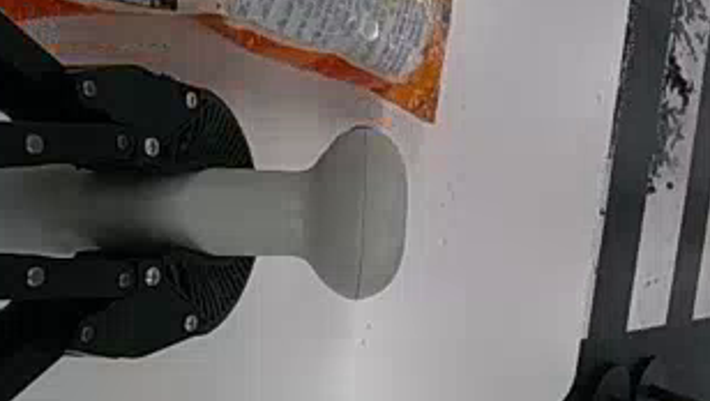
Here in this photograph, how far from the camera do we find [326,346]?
1.090ft

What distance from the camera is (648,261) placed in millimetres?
2136

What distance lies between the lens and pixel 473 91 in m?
0.39

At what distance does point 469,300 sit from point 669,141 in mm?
2213

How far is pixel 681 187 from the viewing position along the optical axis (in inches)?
88.25

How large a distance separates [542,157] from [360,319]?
0.23 meters

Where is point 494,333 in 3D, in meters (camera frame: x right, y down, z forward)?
(0.123, 0.117, 0.427)

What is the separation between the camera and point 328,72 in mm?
286

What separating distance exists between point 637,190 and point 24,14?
2.23 metres

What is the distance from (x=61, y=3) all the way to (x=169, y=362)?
18.0 cm

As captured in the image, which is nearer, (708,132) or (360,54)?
(360,54)

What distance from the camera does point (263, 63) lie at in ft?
0.95

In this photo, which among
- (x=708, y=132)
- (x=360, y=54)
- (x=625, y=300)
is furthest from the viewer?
(x=708, y=132)

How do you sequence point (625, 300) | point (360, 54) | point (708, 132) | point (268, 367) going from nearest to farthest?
point (360, 54)
point (268, 367)
point (625, 300)
point (708, 132)

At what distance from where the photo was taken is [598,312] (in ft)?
6.33

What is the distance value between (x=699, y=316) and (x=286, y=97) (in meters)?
3.04

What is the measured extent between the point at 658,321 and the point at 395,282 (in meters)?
2.43

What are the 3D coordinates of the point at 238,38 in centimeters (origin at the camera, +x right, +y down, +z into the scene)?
(-5.6, -7.9, 25.3)

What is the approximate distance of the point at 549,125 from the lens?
44.2 cm

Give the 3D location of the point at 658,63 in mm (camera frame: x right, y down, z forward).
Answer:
(1285, -584, 1998)

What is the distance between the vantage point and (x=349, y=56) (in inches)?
10.59

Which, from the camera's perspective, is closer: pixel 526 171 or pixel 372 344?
pixel 372 344

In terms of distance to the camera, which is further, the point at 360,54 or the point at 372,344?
the point at 372,344
